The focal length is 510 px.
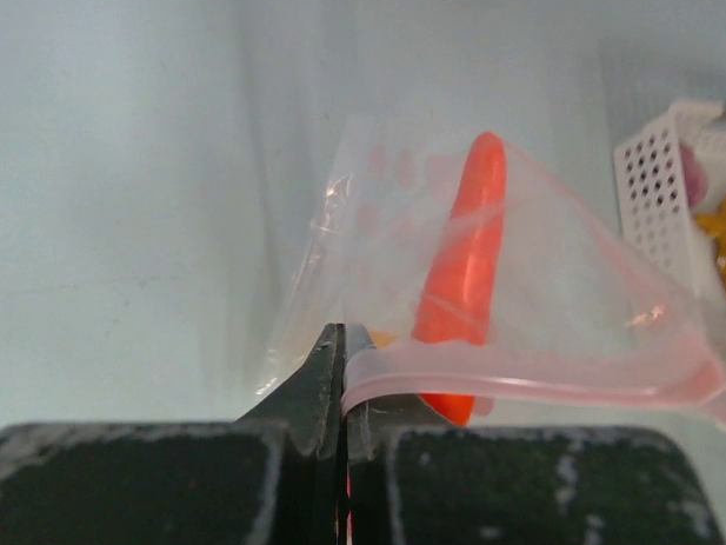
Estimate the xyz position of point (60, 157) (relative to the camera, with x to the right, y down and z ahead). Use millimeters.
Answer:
(-235, -90, 386)

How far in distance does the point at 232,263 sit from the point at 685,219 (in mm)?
399

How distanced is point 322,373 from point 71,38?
430 millimetres

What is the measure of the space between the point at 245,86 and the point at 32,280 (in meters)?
0.231

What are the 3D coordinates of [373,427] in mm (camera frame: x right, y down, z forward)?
(2, 24, 79)

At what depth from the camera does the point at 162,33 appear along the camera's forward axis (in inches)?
16.71

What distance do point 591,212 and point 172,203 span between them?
401mm

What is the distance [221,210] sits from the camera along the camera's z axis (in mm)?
415

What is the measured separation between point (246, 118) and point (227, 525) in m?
0.439

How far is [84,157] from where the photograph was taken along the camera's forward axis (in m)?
0.391

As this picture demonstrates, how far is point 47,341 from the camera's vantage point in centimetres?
36.3

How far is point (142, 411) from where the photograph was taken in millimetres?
374

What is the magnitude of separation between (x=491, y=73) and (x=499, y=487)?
54.3 cm

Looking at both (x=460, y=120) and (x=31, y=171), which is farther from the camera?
(x=460, y=120)

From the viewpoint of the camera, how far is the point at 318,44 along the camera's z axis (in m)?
0.465

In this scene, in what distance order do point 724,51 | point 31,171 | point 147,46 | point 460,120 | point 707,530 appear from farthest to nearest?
1. point 724,51
2. point 460,120
3. point 147,46
4. point 31,171
5. point 707,530

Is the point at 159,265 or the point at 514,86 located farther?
the point at 514,86

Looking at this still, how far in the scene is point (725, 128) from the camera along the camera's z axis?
530 millimetres

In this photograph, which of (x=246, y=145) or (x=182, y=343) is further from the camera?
(x=246, y=145)

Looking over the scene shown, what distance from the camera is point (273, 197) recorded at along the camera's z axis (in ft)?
1.409

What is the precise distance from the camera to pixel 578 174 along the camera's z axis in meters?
0.526

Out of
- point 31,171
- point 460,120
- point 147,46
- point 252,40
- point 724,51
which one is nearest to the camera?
point 31,171

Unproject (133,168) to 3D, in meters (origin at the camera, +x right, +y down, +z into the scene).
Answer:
(-0.184, -0.083, 0.400)
